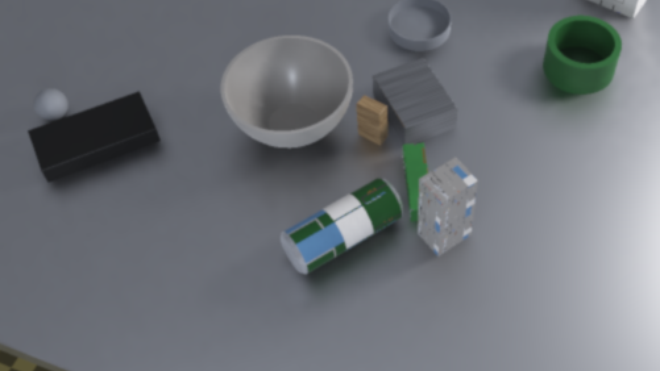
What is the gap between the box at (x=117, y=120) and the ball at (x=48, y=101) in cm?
1.2
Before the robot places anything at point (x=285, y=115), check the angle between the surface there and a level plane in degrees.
0
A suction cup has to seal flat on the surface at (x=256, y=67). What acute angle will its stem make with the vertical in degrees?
67
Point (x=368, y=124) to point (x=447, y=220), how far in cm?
18.7
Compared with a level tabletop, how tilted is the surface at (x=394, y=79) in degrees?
0
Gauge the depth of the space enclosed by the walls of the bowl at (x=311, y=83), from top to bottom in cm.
7.4
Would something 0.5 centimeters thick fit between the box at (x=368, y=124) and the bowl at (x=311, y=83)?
Yes
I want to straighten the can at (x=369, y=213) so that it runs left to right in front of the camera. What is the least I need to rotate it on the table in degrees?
33
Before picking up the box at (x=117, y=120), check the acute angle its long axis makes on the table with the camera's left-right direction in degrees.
24
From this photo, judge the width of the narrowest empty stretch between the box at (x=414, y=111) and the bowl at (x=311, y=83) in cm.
4.0
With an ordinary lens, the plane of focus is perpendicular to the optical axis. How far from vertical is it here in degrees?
54
